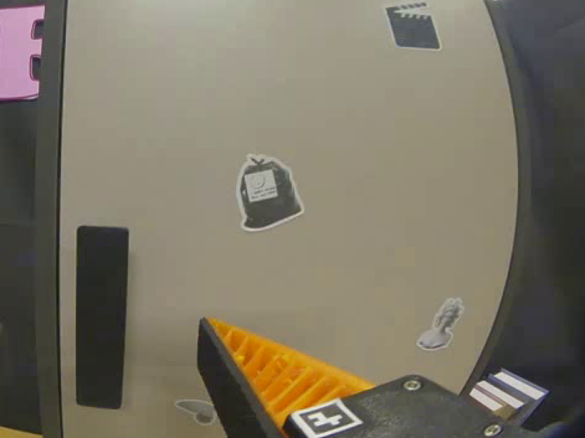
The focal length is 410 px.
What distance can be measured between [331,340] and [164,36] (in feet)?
0.773

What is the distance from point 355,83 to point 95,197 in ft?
0.580

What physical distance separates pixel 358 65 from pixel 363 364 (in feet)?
0.708

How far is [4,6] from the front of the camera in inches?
35.61

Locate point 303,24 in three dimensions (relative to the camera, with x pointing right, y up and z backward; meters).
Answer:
(0.017, 0.135, -0.232)

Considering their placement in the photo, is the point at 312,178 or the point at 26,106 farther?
the point at 26,106

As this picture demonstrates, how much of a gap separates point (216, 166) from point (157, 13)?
0.374ft

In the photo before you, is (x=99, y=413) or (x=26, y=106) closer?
(x=99, y=413)

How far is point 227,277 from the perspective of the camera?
229 millimetres

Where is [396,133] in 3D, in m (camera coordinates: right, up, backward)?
(0.070, 0.057, -0.253)

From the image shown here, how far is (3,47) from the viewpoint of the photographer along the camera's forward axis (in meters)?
0.881

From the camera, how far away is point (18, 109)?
88.4 cm

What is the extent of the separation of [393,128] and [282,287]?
0.421 ft

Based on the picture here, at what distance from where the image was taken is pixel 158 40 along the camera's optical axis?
0.681 feet

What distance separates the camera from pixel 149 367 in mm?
222

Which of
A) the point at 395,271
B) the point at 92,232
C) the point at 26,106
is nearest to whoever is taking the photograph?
the point at 92,232

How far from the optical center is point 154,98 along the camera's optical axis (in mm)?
210

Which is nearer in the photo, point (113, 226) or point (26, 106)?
point (113, 226)

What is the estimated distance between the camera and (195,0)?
212mm

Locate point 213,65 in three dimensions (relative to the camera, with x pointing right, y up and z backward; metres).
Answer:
(-0.042, 0.102, -0.218)

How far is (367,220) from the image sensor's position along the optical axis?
0.821 ft

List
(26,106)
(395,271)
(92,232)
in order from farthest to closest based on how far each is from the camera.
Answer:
(26,106)
(395,271)
(92,232)

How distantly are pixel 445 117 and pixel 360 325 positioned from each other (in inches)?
6.32
